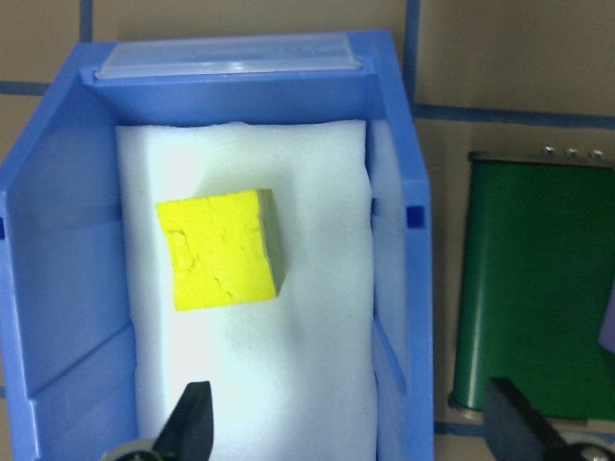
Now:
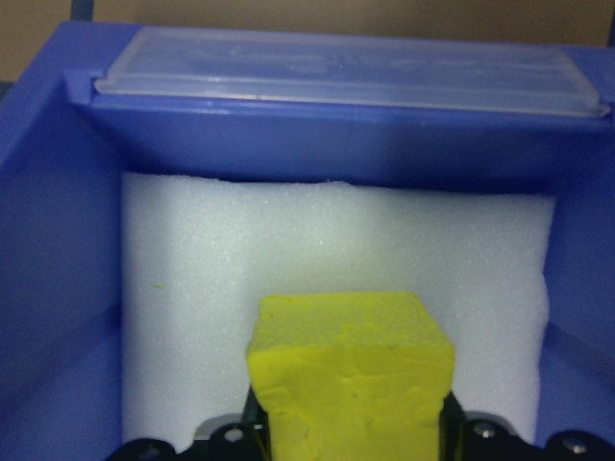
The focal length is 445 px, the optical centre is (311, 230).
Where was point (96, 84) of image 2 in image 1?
[95, 74]
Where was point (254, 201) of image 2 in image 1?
[191, 137]
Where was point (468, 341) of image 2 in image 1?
[323, 211]
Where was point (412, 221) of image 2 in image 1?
[283, 142]
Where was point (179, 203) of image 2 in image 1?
[148, 141]
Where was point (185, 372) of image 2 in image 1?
[161, 242]
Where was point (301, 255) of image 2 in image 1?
[220, 167]
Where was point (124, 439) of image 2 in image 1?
[128, 286]
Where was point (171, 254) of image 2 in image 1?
[146, 172]
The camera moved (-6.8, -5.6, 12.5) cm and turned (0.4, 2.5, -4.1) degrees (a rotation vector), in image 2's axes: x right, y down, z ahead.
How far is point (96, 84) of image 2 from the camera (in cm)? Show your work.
Same point in image 1: (95, 74)
Lens distortion: small
Without the rotation = (95, 74) rotated by (-0.4, -2.5, 4.1) degrees = (83, 58)
Disparity in y = 58 − 84 = -26 px
Pixels from centre = 58 − 230 = -172 px
Depth = (focal length × move down − pixels from centre × move ahead) ÷ disparity = (445 × (-5.6) − (-172) × 12.5) ÷ (-26) = (-2492 − (-2150)) ÷ (-26) = -342 ÷ (-26) = 13.2 cm
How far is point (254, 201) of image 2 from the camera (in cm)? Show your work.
Same point in image 1: (191, 137)
Lens distortion: small
Without the rotation = (191, 137) rotated by (-0.4, -2.5, 4.1) degrees = (177, 130)
Disparity in x = 177 − 254 = -77 px
Pixels from centre = 177 − 311 = -134 px
Depth = (focal length × move right − pixels from centre × move ahead) ÷ disparity = (445 × (-6.8) − (-134) × 12.5) ÷ (-77) = (-3026 − (-1675)) ÷ (-77) = -1351 ÷ (-77) = 17.5 cm
